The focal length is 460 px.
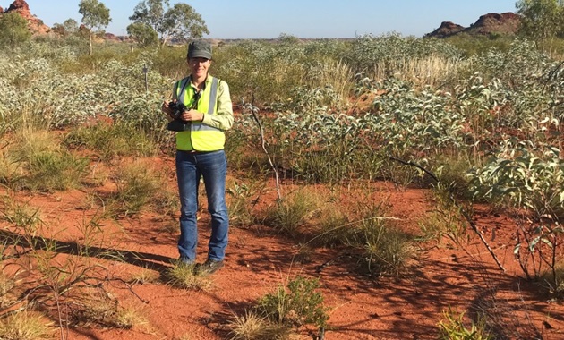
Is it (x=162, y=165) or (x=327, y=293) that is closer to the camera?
(x=327, y=293)

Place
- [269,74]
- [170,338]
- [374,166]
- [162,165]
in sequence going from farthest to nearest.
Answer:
1. [269,74]
2. [162,165]
3. [374,166]
4. [170,338]

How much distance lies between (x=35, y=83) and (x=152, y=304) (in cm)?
753

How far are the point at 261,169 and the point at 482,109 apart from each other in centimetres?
258

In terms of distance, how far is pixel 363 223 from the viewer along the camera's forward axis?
3.66 metres

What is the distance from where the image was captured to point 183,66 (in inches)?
574

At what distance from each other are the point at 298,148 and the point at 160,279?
3346 millimetres

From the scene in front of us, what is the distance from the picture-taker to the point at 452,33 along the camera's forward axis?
72375 mm

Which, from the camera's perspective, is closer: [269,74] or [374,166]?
[374,166]

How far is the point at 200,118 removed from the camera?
9.55ft

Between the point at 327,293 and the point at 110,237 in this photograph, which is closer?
the point at 327,293

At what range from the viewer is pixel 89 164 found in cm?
592

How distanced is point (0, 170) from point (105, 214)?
218 centimetres

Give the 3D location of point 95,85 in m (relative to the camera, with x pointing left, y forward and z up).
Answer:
(3.88, 9.48, 1.76)

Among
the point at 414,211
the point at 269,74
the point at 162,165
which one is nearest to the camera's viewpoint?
the point at 414,211

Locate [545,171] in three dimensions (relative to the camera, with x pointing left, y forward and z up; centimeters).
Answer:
(-151, 261, -1)

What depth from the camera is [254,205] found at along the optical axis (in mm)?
4484

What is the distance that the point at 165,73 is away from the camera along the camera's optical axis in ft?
46.8

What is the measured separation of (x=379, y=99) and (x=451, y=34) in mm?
73815

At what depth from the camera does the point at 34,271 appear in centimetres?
310

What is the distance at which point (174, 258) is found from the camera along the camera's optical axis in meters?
3.51

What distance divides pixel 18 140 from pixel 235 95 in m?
5.10

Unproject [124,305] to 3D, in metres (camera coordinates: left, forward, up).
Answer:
(0.94, 2.74, -0.81)
